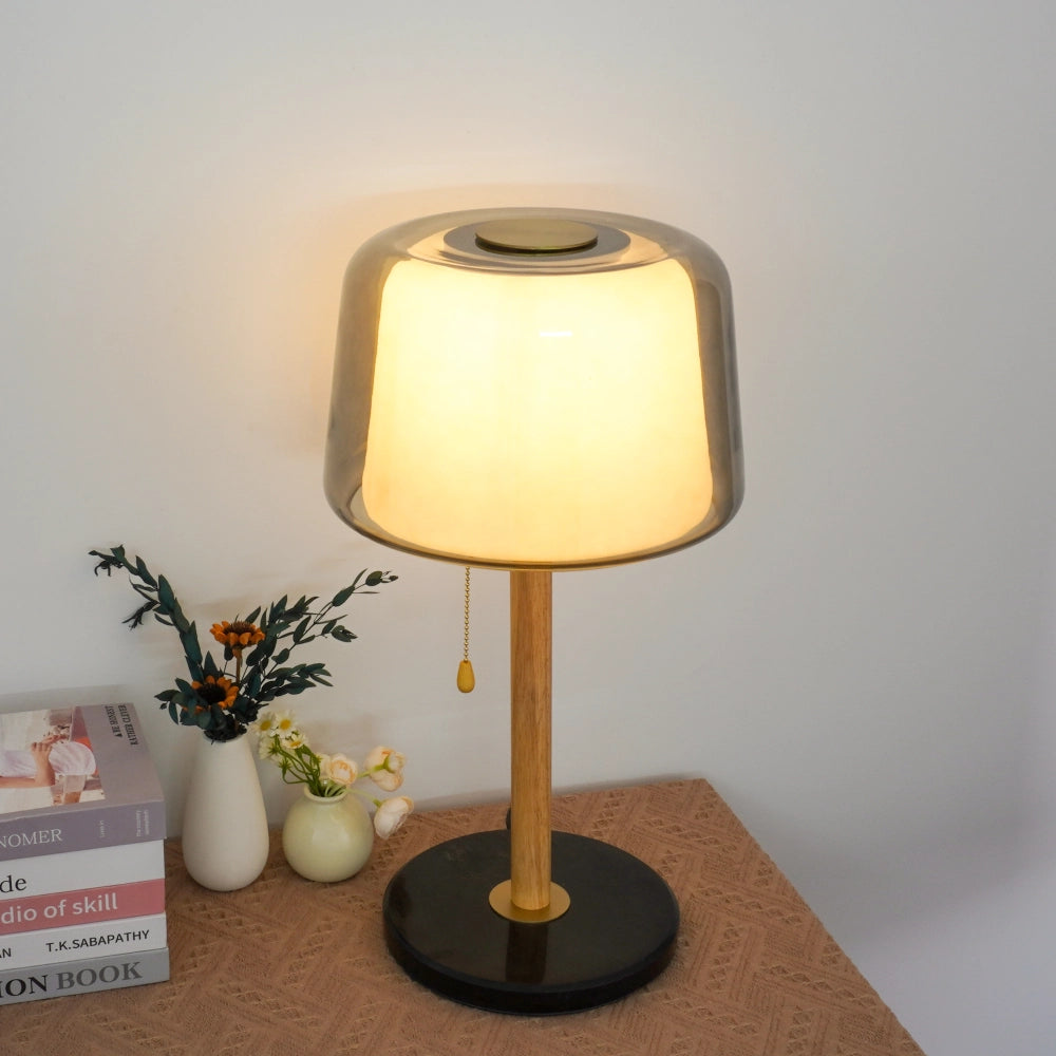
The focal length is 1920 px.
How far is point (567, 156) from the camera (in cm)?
136.3
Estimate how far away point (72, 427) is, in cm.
133.6
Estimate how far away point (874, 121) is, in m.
1.40
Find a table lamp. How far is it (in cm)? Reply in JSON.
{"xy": [534, 482], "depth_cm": 112.8}
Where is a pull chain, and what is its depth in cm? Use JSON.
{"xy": [466, 663], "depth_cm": 136.5}
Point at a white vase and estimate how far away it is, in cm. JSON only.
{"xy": [224, 816], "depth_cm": 134.8}
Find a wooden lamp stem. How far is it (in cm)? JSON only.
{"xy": [529, 736], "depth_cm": 130.6}
